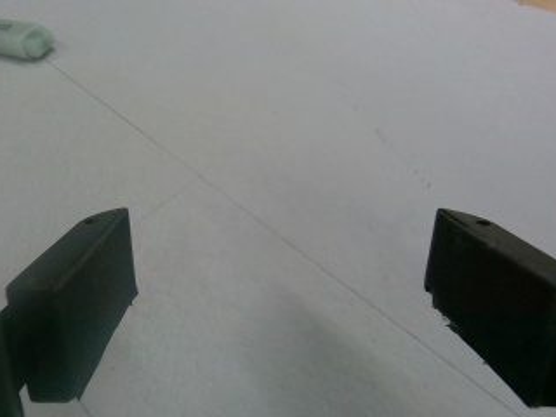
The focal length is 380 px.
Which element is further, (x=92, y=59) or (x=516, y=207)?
(x=92, y=59)

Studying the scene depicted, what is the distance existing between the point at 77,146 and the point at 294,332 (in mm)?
140

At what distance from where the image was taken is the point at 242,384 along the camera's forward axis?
0.410ft

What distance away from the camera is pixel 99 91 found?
21.1cm

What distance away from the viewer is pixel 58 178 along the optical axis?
170 mm

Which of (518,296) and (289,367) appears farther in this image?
(289,367)

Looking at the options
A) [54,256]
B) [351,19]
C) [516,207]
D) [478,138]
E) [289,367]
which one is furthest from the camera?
[351,19]

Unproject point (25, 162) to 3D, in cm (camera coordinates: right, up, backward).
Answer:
(-12.4, 2.3, -17.5)

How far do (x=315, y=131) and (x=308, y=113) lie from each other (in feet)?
0.047

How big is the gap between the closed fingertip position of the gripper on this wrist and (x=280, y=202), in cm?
6.1

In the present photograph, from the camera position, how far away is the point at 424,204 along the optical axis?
17.9 cm

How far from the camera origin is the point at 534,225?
0.178m

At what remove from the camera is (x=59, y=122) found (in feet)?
0.635

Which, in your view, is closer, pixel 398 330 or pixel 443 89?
pixel 398 330

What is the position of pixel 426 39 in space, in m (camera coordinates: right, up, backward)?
(0.102, 0.118, -0.270)

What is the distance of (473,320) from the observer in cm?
8.5

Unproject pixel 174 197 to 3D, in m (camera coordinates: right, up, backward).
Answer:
(-0.048, 0.005, -0.170)

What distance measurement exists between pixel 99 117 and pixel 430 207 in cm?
17.4

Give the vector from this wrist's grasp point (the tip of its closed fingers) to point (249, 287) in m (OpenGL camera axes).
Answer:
(-0.011, -0.024, -0.034)

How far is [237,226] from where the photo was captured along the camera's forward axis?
0.534 ft

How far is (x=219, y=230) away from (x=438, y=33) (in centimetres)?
22.3

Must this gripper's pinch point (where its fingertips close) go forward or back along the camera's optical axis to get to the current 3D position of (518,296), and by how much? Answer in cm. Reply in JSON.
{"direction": "back", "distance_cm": 3.9}

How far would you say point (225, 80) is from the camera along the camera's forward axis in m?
0.225

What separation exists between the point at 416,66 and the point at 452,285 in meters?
0.197

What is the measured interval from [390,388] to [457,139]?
138 mm

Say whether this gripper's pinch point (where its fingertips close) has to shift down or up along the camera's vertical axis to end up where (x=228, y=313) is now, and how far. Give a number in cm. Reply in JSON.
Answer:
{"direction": "down", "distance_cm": 3.3}

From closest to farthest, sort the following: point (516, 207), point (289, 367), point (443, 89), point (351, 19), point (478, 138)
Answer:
point (289, 367), point (516, 207), point (478, 138), point (443, 89), point (351, 19)
